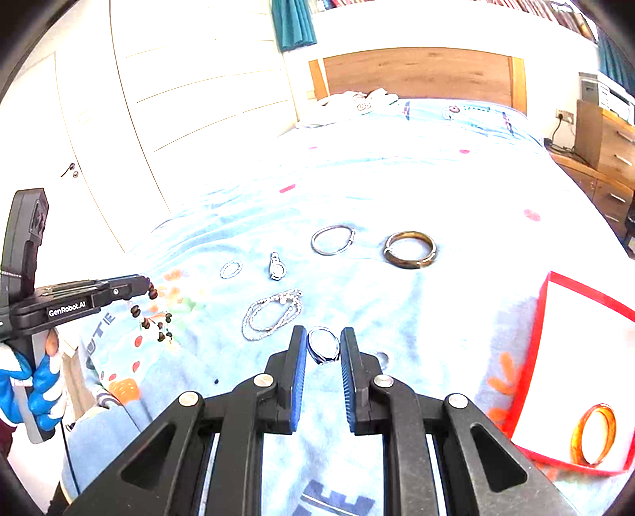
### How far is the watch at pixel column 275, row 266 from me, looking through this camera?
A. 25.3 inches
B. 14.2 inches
B. 14.2 inches

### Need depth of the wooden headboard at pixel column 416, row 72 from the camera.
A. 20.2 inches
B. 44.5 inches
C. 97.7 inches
B. 44.5 inches

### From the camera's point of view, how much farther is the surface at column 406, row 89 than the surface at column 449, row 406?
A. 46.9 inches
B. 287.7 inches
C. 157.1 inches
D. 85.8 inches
A. 46.9 inches

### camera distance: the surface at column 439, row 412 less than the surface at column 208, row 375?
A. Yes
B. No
A. Yes

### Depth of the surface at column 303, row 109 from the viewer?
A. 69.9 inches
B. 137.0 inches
A. 69.9 inches

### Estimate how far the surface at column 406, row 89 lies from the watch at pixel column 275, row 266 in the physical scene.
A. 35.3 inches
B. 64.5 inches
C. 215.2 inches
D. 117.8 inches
B. 64.5 inches

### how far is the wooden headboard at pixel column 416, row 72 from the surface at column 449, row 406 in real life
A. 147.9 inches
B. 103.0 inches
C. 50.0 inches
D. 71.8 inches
D. 71.8 inches

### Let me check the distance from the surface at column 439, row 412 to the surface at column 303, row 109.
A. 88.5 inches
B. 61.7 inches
A. 88.5 inches

